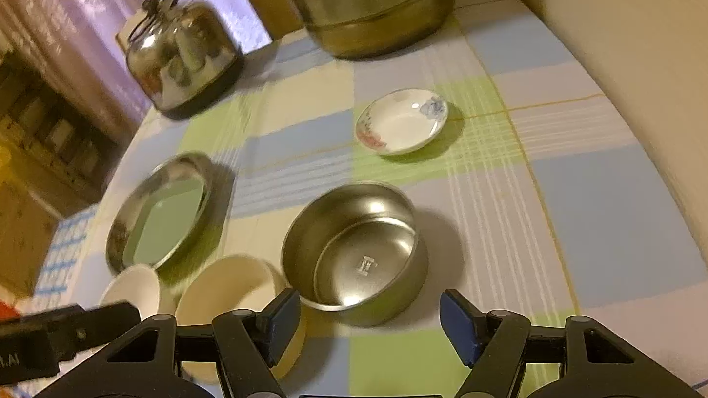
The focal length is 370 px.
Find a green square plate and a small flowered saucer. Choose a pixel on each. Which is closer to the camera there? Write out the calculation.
Green square plate: pixel (169, 225), depth ≈ 45.2 cm
Small flowered saucer: pixel (403, 120), depth ≈ 40.5 cm
Compare the depths: 40.5 < 45.2
Closer: small flowered saucer
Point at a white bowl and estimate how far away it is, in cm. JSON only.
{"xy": [132, 291], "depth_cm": 34.1}
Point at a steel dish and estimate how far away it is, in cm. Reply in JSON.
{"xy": [127, 230], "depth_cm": 46.4}
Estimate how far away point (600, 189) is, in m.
0.269
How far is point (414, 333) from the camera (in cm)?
26.1
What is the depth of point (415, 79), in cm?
45.0
